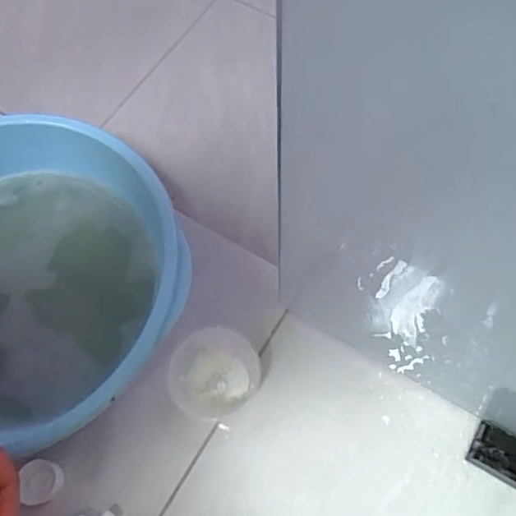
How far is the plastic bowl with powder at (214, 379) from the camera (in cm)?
44.9
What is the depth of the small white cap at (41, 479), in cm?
43.5
